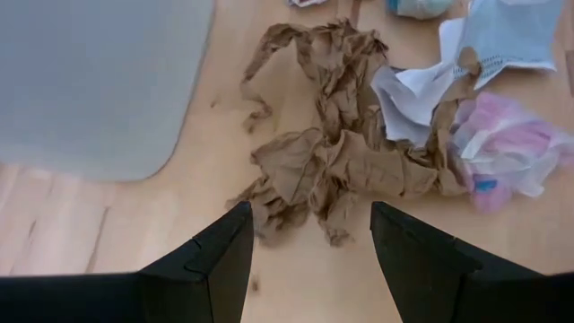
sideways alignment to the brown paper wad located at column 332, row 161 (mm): 13 right
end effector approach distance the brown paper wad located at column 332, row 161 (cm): 5.0
